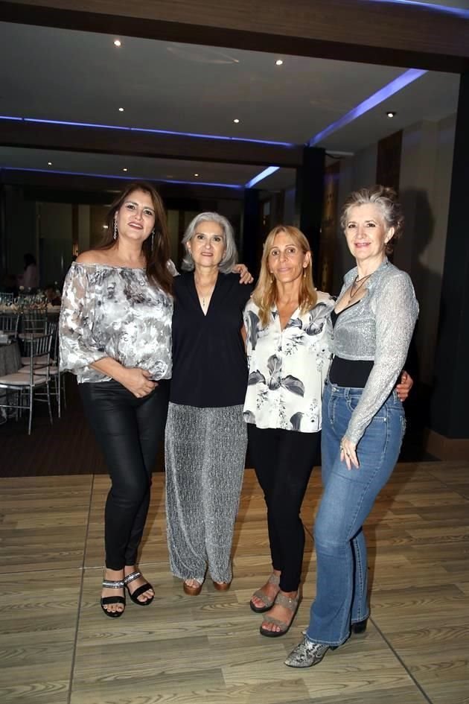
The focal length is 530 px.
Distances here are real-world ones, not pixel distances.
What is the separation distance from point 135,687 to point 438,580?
1559mm

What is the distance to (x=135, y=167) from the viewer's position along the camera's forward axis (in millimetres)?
11664

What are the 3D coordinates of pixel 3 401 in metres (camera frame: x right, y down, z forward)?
(-2.41, 0.52, 5.56)

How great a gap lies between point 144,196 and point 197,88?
14.5ft

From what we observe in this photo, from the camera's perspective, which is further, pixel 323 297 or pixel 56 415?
pixel 56 415

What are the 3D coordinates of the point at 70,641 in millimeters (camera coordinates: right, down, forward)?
(-650, 1143, 2113)

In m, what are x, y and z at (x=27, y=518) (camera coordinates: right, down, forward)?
(-1.22, 0.98, 3.16)

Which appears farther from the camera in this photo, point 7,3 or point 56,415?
point 56,415

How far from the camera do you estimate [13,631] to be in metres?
2.16

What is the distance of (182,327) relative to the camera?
223cm

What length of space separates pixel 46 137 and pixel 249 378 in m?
7.47

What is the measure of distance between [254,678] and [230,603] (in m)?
0.46

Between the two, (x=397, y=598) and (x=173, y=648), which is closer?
(x=173, y=648)

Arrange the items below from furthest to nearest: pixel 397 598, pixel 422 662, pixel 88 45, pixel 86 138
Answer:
pixel 86 138, pixel 88 45, pixel 397 598, pixel 422 662

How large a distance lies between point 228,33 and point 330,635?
371 cm

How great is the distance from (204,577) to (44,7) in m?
3.54

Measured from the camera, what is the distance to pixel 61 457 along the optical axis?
4402 mm

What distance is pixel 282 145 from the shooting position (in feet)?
28.5

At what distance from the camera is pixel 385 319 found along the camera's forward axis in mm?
1703

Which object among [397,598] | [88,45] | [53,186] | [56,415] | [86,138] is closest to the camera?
[397,598]

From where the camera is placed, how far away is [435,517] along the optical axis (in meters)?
3.35

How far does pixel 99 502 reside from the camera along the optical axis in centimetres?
342

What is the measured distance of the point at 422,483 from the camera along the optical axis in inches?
154
